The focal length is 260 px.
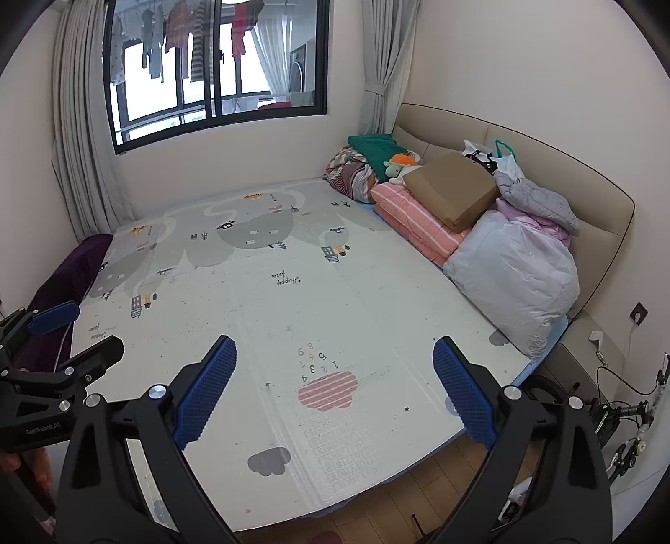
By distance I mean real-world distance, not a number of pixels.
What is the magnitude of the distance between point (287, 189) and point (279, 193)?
3.37 inches

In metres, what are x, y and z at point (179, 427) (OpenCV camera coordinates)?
(-0.049, 0.050, 0.060)

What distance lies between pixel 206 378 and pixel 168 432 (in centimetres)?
3.2

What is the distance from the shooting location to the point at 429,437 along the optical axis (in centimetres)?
51.3

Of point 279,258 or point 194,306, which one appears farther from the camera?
point 279,258

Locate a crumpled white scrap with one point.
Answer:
(595, 336)

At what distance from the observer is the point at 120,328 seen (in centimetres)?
67.6

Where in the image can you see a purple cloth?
(70, 275)

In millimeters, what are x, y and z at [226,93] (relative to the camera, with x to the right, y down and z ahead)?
(-1230, -1997, 2223)

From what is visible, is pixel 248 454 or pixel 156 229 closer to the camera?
pixel 248 454

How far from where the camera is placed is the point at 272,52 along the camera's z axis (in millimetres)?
2034

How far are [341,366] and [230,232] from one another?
2.871 feet

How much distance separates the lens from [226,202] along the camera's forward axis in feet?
4.85

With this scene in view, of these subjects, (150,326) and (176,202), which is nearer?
(150,326)

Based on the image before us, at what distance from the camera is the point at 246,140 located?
1476mm

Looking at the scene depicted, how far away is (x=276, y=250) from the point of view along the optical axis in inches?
41.72

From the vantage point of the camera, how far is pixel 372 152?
1.46 m

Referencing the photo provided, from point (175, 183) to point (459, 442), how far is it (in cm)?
218.2

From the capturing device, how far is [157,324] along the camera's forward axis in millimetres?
720
